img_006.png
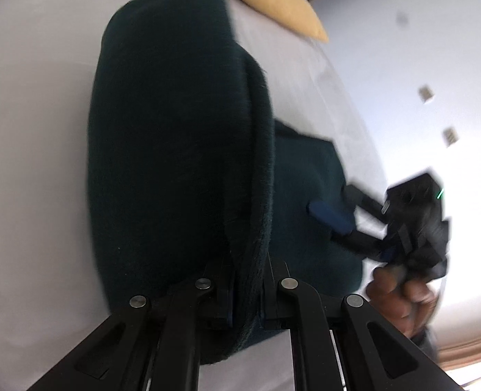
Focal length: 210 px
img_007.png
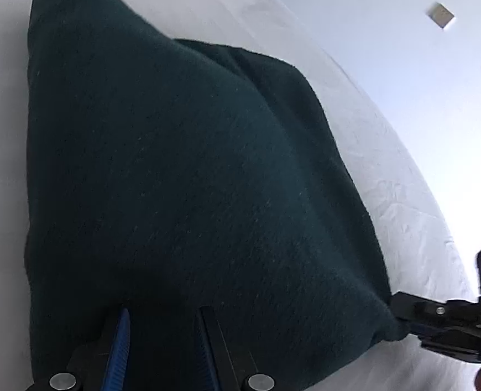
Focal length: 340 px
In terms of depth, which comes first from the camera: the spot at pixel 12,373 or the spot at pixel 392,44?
the spot at pixel 12,373
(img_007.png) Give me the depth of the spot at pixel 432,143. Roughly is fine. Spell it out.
one hundred thirty-nine centimetres
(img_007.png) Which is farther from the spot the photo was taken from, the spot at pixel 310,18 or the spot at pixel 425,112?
the spot at pixel 310,18
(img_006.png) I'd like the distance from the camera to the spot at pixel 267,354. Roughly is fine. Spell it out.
eighteen centimetres
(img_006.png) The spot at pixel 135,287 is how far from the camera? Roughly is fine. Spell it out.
eleven centimetres
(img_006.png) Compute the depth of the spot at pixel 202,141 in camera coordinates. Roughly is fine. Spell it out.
ten centimetres
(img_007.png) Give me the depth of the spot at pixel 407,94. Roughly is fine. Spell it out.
one hundred forty-three centimetres
